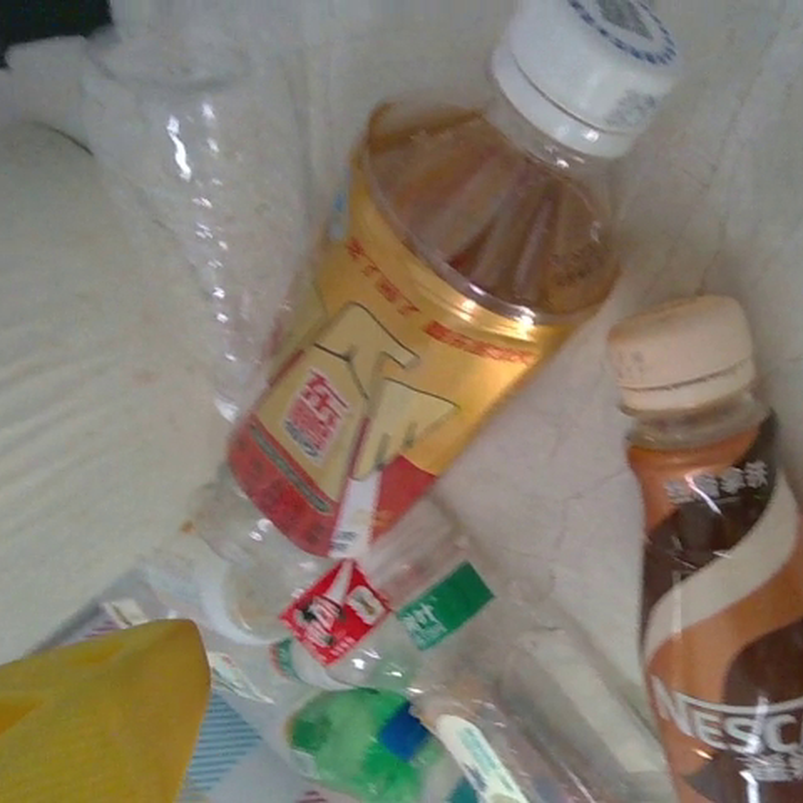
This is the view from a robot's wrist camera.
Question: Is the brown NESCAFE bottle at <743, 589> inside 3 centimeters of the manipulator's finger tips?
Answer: no

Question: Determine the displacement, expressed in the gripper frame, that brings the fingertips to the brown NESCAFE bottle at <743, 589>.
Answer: right: 5.4 centimeters, down: 3.1 centimeters, forward: 4.7 centimeters

